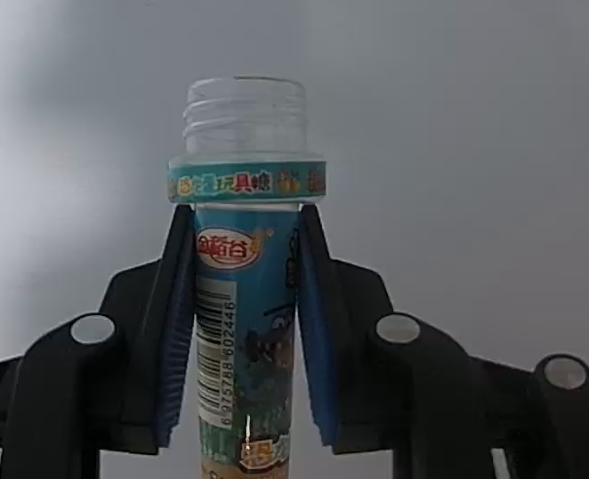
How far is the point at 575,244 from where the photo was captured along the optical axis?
0.645 feet

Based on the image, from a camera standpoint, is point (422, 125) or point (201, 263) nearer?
point (201, 263)

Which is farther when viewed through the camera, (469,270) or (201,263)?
(469,270)

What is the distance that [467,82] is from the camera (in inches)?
7.87

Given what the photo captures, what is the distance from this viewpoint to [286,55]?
7.83 inches

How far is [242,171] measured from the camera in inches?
3.78

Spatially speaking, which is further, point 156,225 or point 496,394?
point 156,225

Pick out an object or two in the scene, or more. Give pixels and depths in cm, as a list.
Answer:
- small capless bottle (245,300): 10.1 cm

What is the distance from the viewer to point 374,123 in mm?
198

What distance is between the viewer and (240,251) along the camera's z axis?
99mm

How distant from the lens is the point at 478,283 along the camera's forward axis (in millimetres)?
195

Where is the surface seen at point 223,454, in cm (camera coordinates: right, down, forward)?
(-1.4, 4.8, 11.3)

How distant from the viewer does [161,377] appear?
77 mm

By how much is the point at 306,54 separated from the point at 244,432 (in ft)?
0.47

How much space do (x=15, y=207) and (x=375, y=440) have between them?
6.74 inches

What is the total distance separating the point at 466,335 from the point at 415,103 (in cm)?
8.9

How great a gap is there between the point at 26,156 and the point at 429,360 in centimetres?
17.7

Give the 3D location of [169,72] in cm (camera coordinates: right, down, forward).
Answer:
(-4.8, -6.3, 19.8)
